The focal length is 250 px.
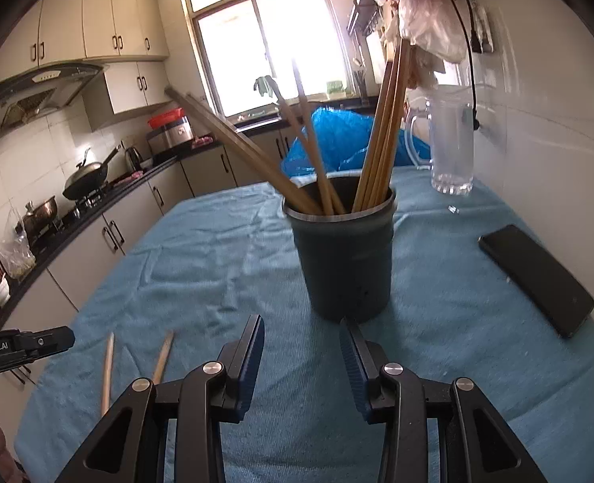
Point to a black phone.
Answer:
(536,277)

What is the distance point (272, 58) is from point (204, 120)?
79.85 inches

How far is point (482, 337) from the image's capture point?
142mm

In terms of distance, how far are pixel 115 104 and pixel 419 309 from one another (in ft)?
6.165

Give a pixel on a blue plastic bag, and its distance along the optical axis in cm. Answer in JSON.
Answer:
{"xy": [337, 137], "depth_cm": 70.9}

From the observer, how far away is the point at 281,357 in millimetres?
178

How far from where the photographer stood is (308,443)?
116mm

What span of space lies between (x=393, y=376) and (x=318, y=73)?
2084mm

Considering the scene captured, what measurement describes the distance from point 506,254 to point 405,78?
20.7 centimetres

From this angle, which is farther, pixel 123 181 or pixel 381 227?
pixel 123 181

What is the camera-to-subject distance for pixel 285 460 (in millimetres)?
107

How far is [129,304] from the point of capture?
0.277m

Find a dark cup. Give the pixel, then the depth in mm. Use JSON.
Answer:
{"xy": [345, 261], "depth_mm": 155}

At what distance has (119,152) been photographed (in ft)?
4.806

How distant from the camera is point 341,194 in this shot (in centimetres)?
19.9

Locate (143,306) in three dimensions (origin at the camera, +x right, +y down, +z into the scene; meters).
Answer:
(-0.202, 0.081, 0.267)

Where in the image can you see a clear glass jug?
(452, 141)

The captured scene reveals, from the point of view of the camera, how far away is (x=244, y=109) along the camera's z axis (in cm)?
187.5

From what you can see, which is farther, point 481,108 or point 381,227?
point 481,108

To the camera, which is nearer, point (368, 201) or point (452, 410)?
point (452, 410)

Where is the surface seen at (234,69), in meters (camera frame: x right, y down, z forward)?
(-0.530, -1.480, 1.665)
